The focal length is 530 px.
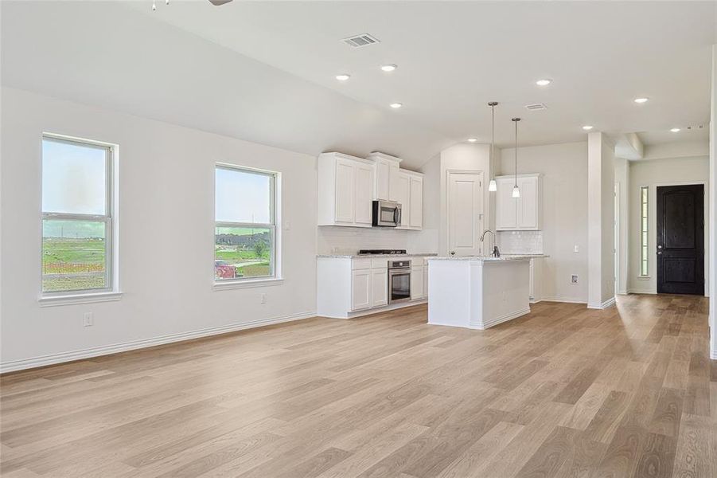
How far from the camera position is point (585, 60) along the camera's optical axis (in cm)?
514

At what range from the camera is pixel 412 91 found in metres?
6.24

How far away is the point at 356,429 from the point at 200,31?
3.45 metres

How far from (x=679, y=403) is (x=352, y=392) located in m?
2.15

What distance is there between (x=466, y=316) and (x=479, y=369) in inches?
83.4

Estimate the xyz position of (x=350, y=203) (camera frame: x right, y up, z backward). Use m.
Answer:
(-0.12, 0.51, -7.70)

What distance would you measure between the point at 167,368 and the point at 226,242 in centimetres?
219

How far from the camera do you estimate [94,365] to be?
4531 millimetres

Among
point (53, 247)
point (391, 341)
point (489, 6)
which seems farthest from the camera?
point (391, 341)

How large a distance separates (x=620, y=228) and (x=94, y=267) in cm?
1016

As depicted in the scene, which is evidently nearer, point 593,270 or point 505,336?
point 505,336

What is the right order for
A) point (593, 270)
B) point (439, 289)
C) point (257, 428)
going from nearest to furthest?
point (257, 428), point (439, 289), point (593, 270)

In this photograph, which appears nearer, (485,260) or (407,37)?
(407,37)

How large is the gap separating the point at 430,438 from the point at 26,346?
137 inches

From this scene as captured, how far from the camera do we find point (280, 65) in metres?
5.35

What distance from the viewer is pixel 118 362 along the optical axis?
4.65 metres

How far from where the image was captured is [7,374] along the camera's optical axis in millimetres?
4215

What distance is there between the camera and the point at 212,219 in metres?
6.02

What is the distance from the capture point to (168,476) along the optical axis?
2.37 meters

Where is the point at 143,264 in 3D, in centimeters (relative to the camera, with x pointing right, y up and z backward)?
(-213, -25, -527)

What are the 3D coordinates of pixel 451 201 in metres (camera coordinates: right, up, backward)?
(1.67, 0.66, -9.52)

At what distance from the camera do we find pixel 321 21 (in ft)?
14.0

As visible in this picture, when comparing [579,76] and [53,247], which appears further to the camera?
[579,76]
